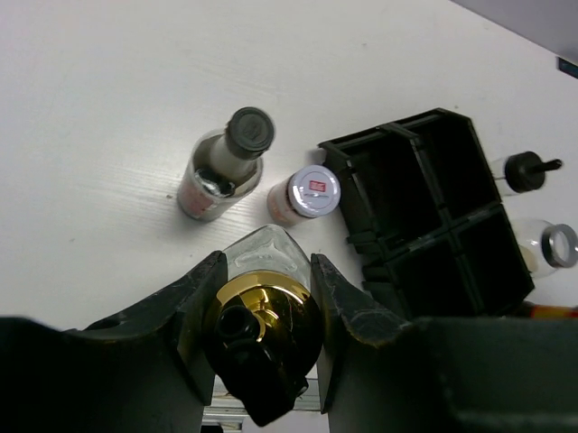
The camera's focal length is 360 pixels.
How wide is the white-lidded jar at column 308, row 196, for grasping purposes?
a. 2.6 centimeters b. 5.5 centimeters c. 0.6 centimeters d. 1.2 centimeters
b.

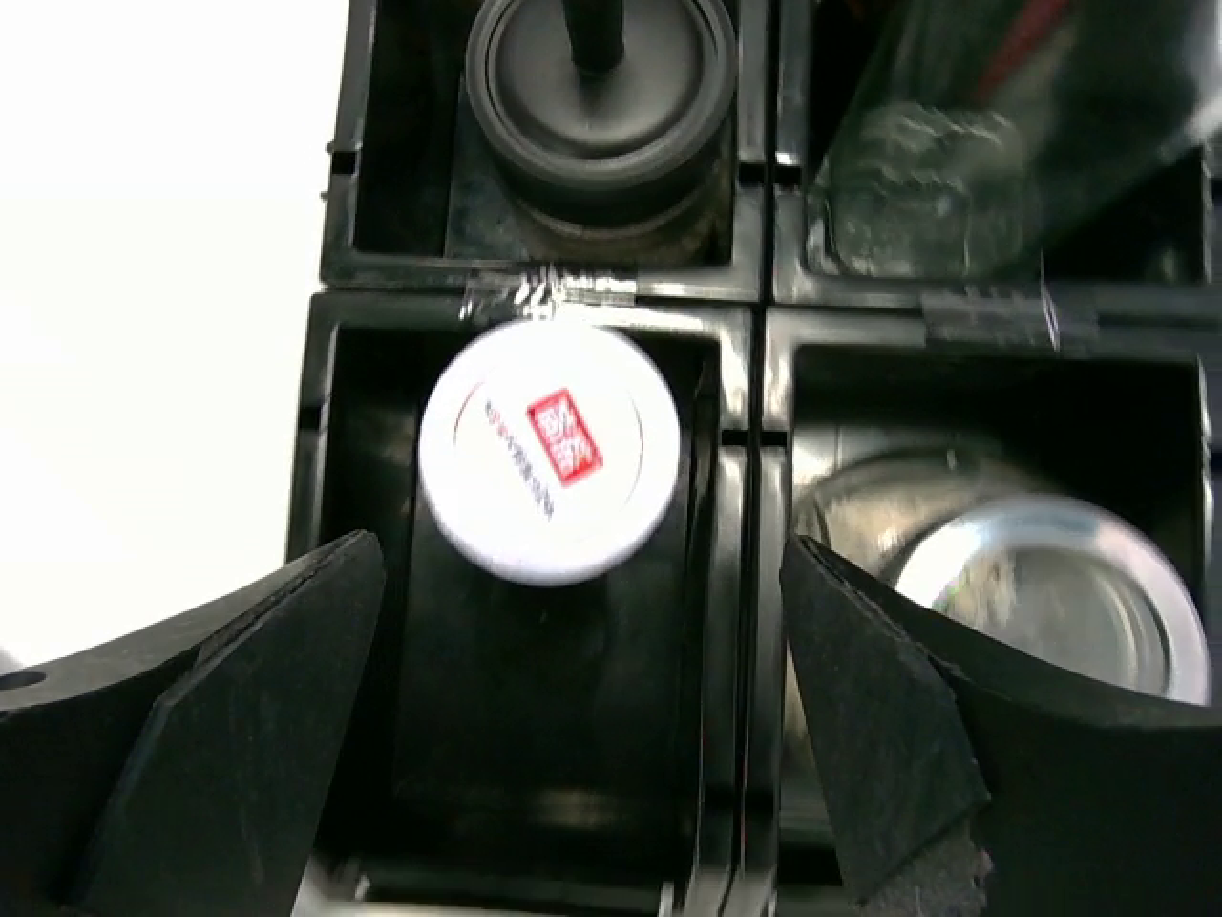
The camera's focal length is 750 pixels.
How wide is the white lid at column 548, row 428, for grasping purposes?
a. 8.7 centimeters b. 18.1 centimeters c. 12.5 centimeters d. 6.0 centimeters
d.

